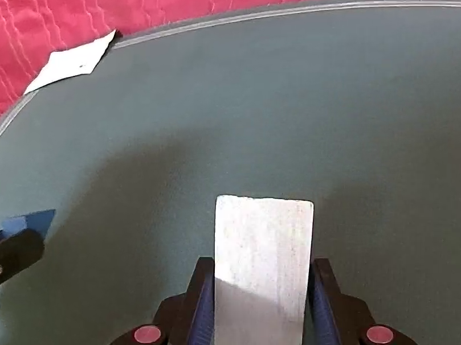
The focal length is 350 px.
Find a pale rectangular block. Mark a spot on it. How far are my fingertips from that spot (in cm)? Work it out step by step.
Where the fingertips would meet: at (264, 272), depth ≈ 12.9 cm
Pale rectangular block: at (261, 236), depth ≈ 10.5 cm
Forward = object depth − fingertip depth = 10.5 − 12.9 = -2.4 cm
Right of the fingertips ≈ -0.1 cm
Down from the fingertips ≈ -1.8 cm
Total distance = √(forward² + right² + down²) = √((-2.4)² + (-0.1)² + (-1.8)²) = 3.0 cm
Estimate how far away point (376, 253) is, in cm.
15.5
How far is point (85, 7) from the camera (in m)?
0.452
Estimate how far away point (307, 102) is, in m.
0.249
